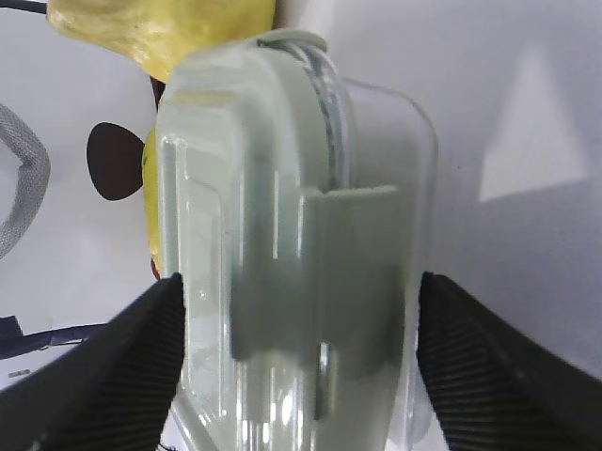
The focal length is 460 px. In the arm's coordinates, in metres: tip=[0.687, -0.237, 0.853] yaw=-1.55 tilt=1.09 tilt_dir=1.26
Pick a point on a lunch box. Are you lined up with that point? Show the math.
Lunch box: at (283, 188)
Spot straight below the gripper: (298, 305)
Gap right in the picture: about 0.017 m (measured parallel to the ground, though from here the point appears left of the landing spot)
Gap up in the picture: about 0.033 m
Picture right, in the arm's axes = (cos(yaw), sin(yaw)) = (cos(-1.55), sin(-1.55)) = (0.021, -1.000)
Picture up, in the arm's axes = (-sin(yaw), cos(yaw)) = (1.000, 0.021)
Move = gap right * picture right + gap up * picture up = 0.017 * (0.021, -1.000) + 0.033 * (1.000, 0.021) = (0.033, -0.016) m
Target = tip + move = (0.687, -0.237) + (0.033, -0.016) = (0.720, -0.253) m
Distance to move = sqrt(0.033^2 + (-0.016)^2) = 0.037 m
Lined up (within 0.02 m)? 0.037 >= 0.02, so no
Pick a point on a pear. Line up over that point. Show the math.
Pear: at (161, 28)
Spot straight below the gripper: (298, 305)
Gap right in the picture: about -0.082 m
Gap up in the picture: about 0.085 m
Picture right, in the arm's axes = (cos(yaw), sin(yaw)) = (cos(-1.55), sin(-1.55)) = (0.021, -1.000)
Picture up, in the arm's axes = (-sin(yaw), cos(yaw)) = (1.000, 0.021)
Move = gap right * picture right + gap up * picture up = -0.082 * (0.021, -1.000) + 0.085 * (1.000, 0.021) = (0.083, 0.084) m
Target = tip + move = (0.687, -0.237) + (0.083, 0.084) = (0.770, -0.153) m
Distance to move = sqrt(0.083^2 + 0.084^2) = 0.118 m
Lined up before moving (within 0.02 m)? 0.118 >= 0.02, so no
